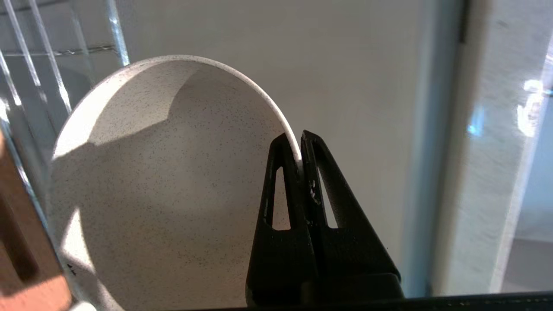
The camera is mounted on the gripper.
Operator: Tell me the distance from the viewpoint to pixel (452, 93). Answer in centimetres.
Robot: It's about 23 centimetres away.
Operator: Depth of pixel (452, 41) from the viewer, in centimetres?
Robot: Around 22 centimetres.
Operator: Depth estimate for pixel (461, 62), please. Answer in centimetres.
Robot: That's 21 centimetres.
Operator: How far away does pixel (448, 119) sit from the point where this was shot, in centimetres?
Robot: It's 23 centimetres away.
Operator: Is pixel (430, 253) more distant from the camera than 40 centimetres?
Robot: no
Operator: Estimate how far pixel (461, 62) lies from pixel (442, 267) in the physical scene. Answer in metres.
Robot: It's about 0.19 metres.
